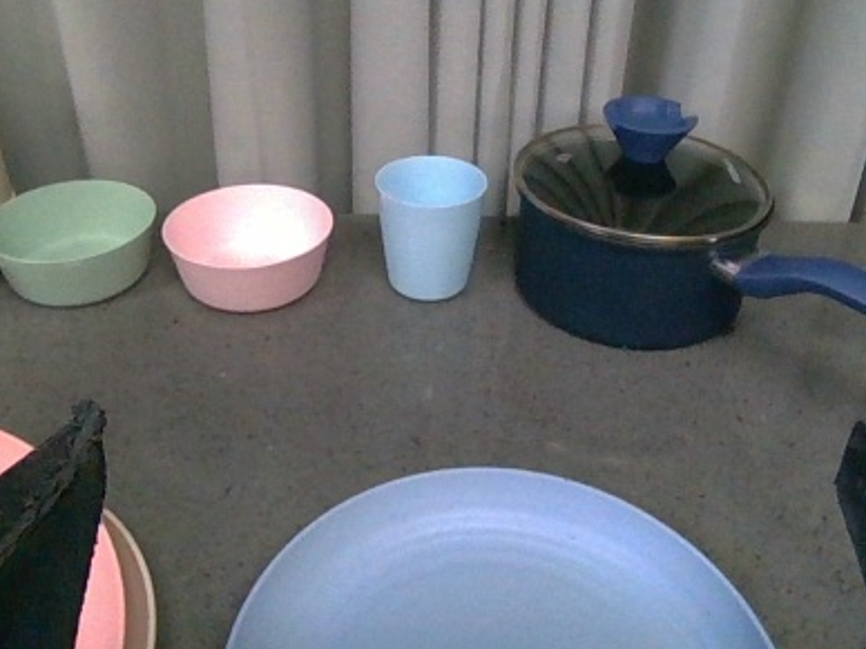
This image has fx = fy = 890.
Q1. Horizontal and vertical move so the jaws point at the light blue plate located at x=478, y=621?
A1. Right 1.1 inches and down 10.6 inches

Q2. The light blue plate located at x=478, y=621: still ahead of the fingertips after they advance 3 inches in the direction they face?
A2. Yes

